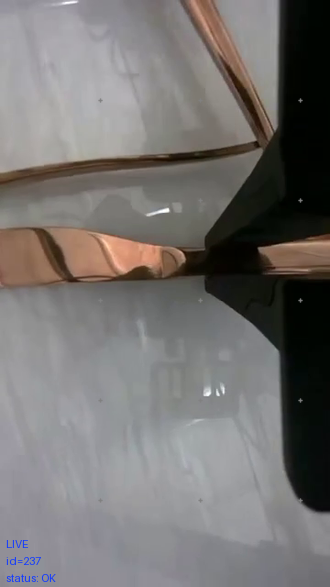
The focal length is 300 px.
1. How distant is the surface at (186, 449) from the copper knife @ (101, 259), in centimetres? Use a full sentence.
The distance separating the copper knife @ (101, 259) and the surface at (186, 449) is roughly 7.1 cm.
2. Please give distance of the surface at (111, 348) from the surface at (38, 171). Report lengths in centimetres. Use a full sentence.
Going straight from the surface at (111, 348) to the surface at (38, 171) covers 6.2 cm.
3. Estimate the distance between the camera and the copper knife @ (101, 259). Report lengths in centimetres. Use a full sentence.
The copper knife @ (101, 259) has a depth from the camera of 9.4 cm.
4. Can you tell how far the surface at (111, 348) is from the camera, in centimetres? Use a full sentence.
The surface at (111, 348) has a depth from the camera of 9.7 cm.
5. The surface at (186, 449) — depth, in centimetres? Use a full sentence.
Measured from the camera, the surface at (186, 449) is 10.3 cm away.
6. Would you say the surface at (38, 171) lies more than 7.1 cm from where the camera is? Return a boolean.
True
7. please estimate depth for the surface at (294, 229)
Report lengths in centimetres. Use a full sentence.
The surface at (294, 229) has a depth from the camera of 7.2 cm.
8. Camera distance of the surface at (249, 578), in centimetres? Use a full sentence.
By my estimate, the surface at (249, 578) is 10.6 cm from the camera.
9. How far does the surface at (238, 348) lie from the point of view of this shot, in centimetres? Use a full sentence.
The camera is separated from the surface at (238, 348) by 10.6 cm.
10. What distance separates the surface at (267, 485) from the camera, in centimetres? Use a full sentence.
The surface at (267, 485) lies at roughly 10.8 cm from the camera.
